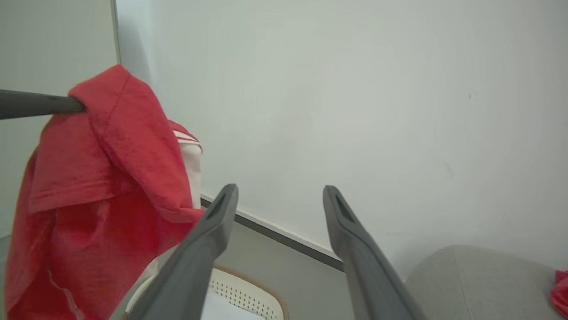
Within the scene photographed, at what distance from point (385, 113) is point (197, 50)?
0.630 m

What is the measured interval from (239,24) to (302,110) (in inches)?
12.20

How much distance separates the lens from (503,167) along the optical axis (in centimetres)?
44.0

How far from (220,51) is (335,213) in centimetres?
74.8

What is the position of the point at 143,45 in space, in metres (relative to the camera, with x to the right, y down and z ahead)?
(-0.538, -0.509, 0.817)

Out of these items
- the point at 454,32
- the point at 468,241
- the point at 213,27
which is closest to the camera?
the point at 454,32

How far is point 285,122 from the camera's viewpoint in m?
0.650

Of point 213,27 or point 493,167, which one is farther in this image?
point 213,27

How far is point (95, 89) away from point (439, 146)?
61.1cm

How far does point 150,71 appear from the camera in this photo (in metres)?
0.853

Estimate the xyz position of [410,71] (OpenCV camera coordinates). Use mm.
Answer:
(283, -231, 467)

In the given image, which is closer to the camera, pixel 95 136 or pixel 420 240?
pixel 95 136

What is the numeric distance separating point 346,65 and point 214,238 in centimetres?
56.0

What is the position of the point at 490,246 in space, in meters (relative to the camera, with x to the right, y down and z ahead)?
(0.509, 0.170, 0.499)

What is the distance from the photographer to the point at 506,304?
0.274 m

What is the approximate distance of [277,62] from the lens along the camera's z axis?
0.602m

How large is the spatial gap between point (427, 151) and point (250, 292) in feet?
1.748

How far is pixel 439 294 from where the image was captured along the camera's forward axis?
14.22 inches

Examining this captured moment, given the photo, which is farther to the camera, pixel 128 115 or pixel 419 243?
pixel 419 243

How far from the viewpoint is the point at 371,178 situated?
1.921ft

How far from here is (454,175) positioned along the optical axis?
1.611 ft

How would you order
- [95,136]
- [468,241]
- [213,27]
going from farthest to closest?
1. [213,27]
2. [468,241]
3. [95,136]

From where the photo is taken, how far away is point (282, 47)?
0.581m
